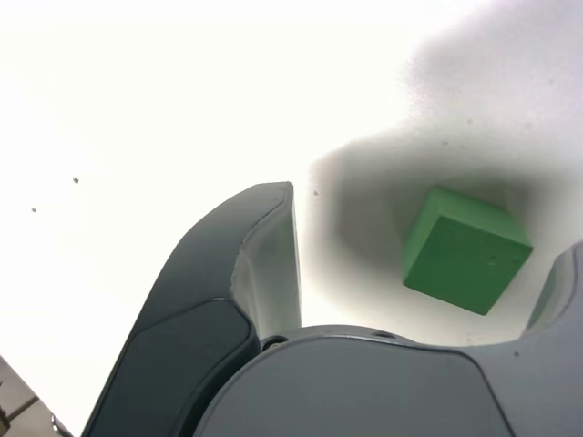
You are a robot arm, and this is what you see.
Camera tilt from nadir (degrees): 29°
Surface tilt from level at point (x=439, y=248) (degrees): 0°
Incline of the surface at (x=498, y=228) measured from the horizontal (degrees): 90°
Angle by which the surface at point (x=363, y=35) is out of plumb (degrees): 90°
